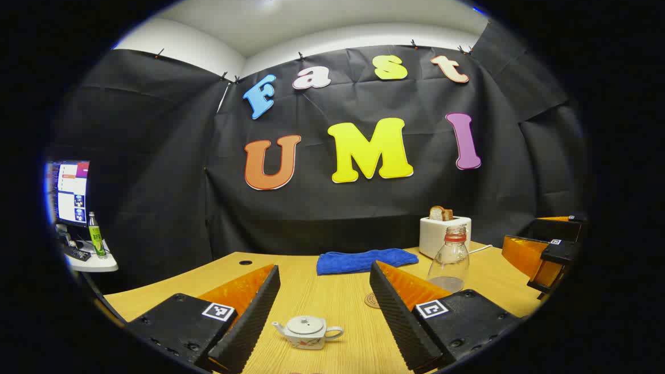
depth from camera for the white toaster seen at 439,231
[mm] 463 mm
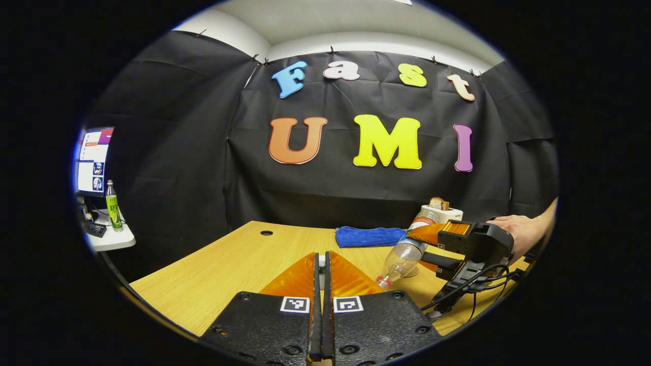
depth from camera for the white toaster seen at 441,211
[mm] 492 mm
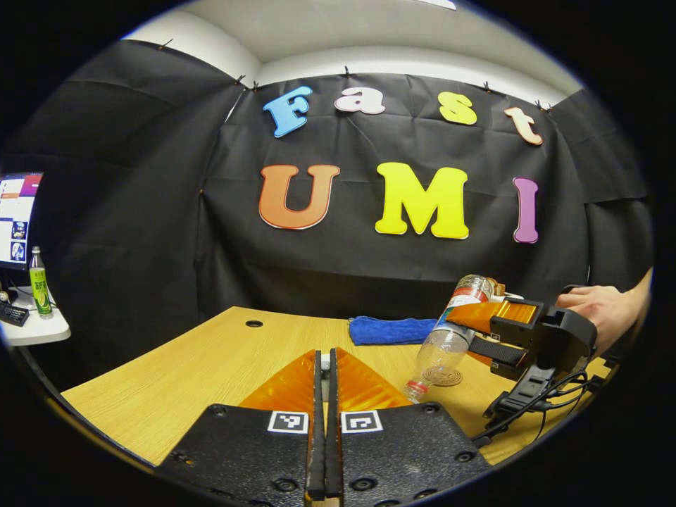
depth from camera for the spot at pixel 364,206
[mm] 719 mm
